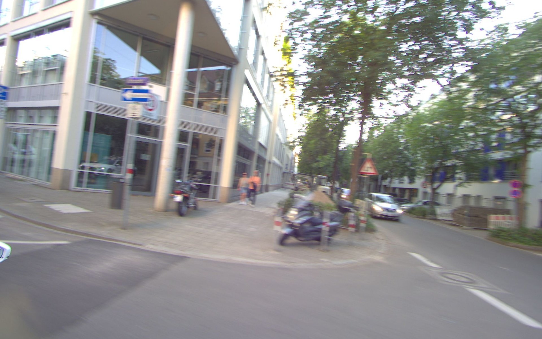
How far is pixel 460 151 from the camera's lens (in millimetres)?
26610

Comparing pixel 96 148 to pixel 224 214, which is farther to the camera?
pixel 96 148

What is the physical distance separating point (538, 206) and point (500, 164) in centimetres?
361

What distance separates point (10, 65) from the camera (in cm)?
1358

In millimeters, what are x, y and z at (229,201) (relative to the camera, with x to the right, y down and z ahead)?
(-2119, 1165, 13705)

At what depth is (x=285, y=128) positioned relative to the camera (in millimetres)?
42768

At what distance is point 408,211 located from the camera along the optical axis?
26.5 meters

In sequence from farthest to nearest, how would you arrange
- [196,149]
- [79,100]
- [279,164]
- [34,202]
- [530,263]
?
[279,164]
[196,149]
[79,100]
[530,263]
[34,202]

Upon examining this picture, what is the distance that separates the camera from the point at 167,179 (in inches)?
350

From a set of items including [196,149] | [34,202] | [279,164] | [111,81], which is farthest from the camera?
[279,164]

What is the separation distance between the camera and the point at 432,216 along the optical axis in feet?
78.0

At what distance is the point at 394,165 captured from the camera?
3545cm

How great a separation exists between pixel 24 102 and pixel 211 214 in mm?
10161

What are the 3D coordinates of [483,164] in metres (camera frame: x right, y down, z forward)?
(15.92, -0.93, 20.94)

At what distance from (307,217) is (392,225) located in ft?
32.3

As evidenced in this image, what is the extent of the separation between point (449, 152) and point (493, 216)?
6.26m

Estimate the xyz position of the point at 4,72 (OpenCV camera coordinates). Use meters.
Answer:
(-12.97, -4.87, 13.50)

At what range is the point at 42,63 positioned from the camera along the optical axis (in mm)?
11869

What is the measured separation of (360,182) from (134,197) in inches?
397

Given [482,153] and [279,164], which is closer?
[482,153]

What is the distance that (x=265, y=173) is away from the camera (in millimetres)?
26004

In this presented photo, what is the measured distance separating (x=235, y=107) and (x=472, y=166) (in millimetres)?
19210

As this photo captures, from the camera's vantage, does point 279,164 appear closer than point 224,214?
No
